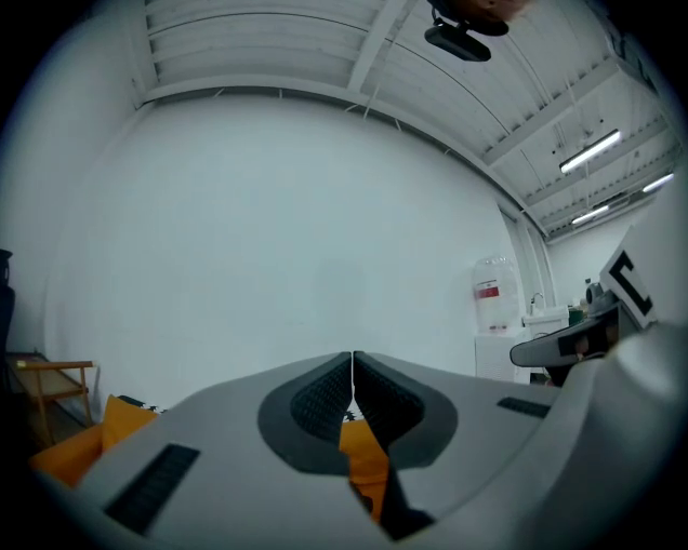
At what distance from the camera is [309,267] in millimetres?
637

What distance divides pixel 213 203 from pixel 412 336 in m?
1.073

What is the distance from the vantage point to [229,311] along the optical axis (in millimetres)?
503

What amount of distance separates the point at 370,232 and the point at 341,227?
148mm

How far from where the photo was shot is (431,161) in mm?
1190

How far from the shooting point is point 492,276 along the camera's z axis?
779 millimetres

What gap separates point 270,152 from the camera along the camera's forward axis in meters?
0.707

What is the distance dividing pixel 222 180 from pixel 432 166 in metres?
1.533

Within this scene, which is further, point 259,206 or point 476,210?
point 476,210

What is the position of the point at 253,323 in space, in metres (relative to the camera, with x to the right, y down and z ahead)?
(-0.318, 0.171, 0.522)

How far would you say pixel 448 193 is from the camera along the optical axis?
1123mm

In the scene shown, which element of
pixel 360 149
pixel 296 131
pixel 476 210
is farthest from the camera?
pixel 476 210

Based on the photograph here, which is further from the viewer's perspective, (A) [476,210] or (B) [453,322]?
(A) [476,210]

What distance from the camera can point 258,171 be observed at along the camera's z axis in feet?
2.166

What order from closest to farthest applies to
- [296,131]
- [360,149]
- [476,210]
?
[296,131] < [360,149] < [476,210]

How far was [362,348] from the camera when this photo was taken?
2.042 ft

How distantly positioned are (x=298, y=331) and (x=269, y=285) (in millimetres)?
195

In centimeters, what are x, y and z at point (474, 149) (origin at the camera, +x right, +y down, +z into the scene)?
(155.7, -151.2, 134.0)

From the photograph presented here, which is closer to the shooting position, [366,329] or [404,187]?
[366,329]

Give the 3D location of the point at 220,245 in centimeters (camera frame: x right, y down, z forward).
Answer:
(-47.7, -11.2, 53.9)

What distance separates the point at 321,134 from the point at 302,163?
0.346 m

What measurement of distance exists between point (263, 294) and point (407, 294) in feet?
2.058

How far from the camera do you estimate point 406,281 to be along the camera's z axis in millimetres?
767
